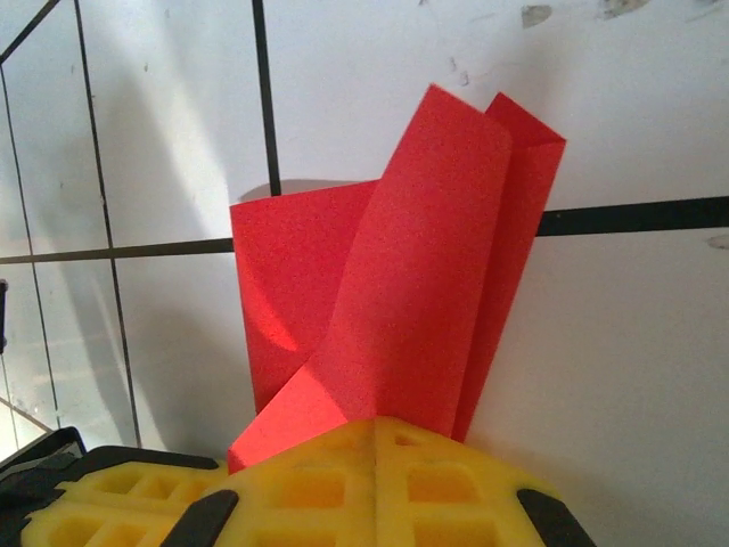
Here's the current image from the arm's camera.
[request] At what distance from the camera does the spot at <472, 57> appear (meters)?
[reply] Somewhere near 0.075 m.
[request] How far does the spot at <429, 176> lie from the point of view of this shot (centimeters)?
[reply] It's about 7.8 cm away.
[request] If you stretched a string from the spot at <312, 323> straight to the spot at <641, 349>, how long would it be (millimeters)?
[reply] approx 67 mm
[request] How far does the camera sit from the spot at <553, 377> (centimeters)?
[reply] Estimated at 7.4 cm.
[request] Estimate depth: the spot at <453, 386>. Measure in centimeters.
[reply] I'd estimate 8.2 cm.
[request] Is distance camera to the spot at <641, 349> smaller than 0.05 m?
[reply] no
